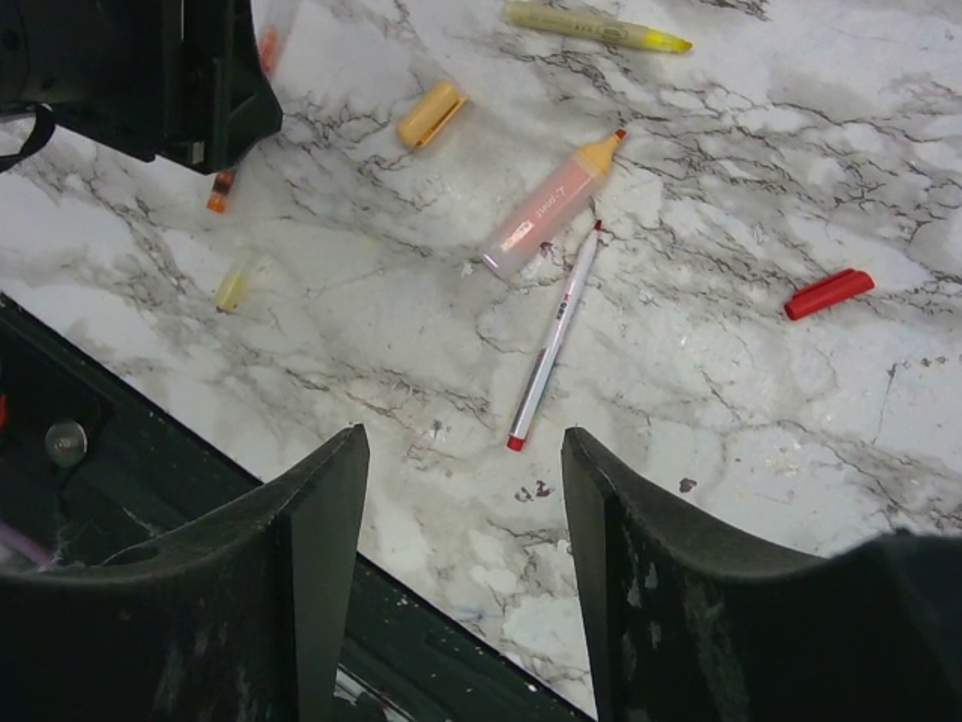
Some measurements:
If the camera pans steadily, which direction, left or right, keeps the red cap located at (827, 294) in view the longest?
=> Right.
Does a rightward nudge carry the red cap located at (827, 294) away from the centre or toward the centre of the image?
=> Away from the centre.
